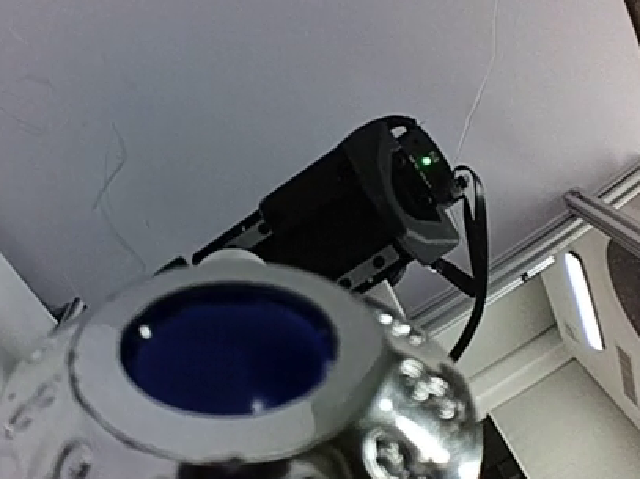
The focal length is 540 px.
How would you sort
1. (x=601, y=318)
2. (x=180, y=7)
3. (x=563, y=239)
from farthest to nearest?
(x=601, y=318) > (x=563, y=239) > (x=180, y=7)

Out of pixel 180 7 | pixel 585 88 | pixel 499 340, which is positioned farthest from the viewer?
pixel 499 340

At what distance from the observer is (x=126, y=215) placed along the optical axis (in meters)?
0.675

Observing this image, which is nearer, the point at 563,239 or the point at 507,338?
the point at 563,239

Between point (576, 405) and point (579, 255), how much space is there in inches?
76.49

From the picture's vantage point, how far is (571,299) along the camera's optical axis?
4320 mm

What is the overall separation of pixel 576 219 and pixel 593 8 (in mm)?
316

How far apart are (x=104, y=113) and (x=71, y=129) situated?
0.161 ft

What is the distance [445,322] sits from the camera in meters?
0.790

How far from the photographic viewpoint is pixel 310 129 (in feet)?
2.209

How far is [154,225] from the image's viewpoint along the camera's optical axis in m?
0.687

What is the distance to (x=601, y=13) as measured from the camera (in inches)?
26.44

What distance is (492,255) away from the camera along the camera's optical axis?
796 mm

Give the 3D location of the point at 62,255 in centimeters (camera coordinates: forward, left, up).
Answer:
(67.6, 35.3, -2.5)

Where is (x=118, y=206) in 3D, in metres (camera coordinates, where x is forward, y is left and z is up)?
(0.668, 0.264, 0.042)

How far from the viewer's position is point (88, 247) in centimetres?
68.0

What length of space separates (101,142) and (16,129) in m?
0.117

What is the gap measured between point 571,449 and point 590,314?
4.693 feet

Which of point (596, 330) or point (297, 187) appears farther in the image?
point (596, 330)

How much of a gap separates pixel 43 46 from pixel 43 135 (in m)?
0.117

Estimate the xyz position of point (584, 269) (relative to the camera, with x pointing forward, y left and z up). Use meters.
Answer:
(3.865, -2.074, -0.250)

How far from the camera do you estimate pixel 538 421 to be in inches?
195.77

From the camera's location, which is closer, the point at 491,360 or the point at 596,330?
the point at 596,330
